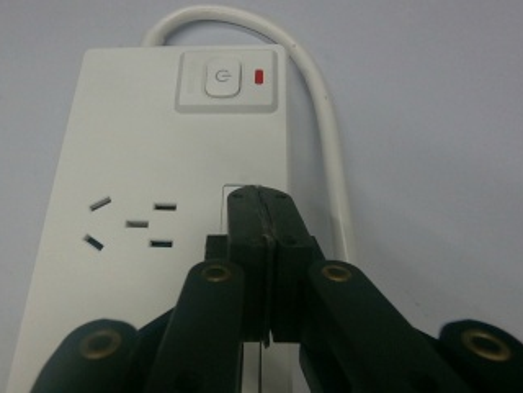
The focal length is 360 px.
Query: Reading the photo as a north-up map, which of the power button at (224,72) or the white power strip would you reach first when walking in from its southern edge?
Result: the white power strip
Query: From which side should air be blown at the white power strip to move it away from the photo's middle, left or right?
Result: right
